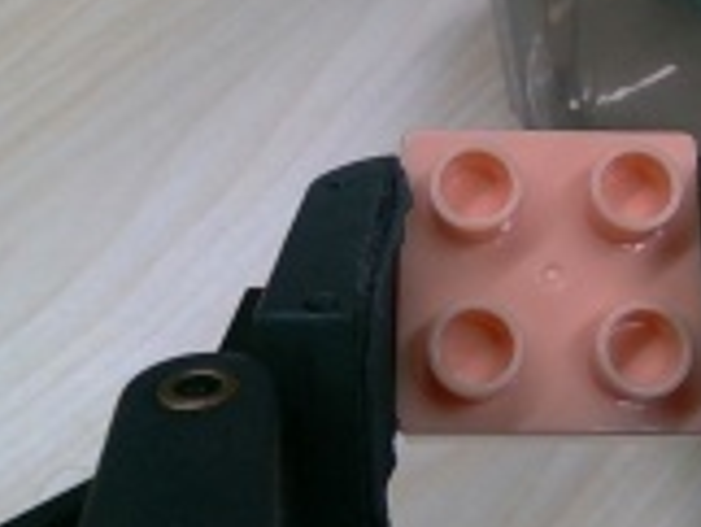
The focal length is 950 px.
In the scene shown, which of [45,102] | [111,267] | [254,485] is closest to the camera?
[254,485]

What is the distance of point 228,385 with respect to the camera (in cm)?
7.5

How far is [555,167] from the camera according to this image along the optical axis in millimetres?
110

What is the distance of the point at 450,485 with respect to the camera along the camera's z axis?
0.239 meters

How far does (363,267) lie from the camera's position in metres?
0.086

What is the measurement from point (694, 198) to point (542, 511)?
14.3 cm

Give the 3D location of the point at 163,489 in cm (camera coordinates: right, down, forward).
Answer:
(-1.2, 1.5, 6.5)

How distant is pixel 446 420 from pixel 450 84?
0.190m

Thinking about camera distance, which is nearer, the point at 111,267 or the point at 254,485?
the point at 254,485

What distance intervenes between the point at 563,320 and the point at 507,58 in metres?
0.137

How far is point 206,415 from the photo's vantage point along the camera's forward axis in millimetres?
72

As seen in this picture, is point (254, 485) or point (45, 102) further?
point (45, 102)

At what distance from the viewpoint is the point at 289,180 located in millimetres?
275

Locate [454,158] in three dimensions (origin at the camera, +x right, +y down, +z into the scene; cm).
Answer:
(1.2, -1.2, 10.8)

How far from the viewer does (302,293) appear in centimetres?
8.2

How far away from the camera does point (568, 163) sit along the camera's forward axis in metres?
0.110

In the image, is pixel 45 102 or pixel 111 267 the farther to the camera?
pixel 45 102

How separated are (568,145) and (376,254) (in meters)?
0.034

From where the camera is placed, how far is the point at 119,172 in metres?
0.285

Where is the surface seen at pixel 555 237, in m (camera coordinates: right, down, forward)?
(0.024, -0.003, 0.107)

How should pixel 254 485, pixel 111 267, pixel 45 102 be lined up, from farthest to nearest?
1. pixel 45 102
2. pixel 111 267
3. pixel 254 485

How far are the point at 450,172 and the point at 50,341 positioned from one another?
187 millimetres

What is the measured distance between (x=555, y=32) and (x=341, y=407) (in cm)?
14.5
